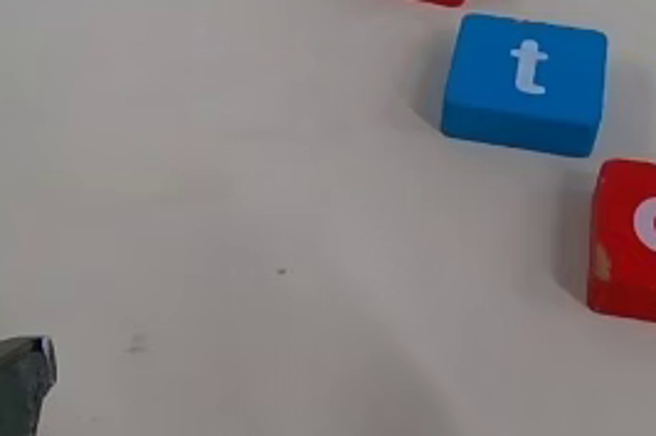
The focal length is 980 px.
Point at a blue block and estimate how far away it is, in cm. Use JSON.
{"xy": [526, 84], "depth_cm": 20.8}
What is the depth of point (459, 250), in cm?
19.2
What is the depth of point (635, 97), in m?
0.220
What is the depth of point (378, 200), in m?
0.200
